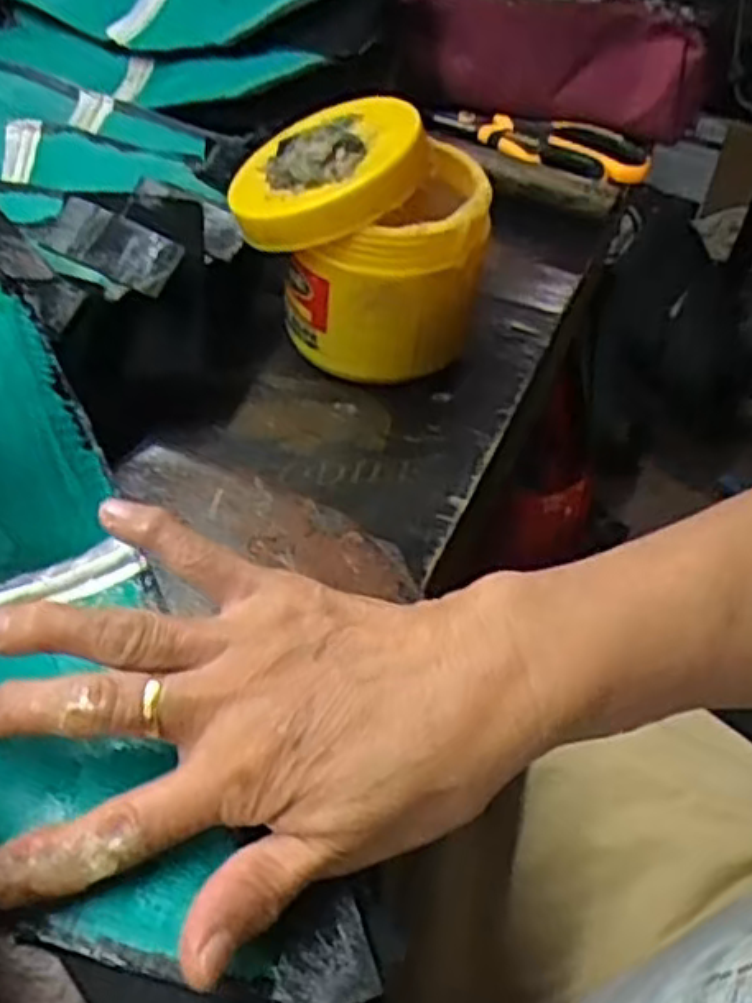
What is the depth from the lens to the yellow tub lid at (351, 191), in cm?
43.1
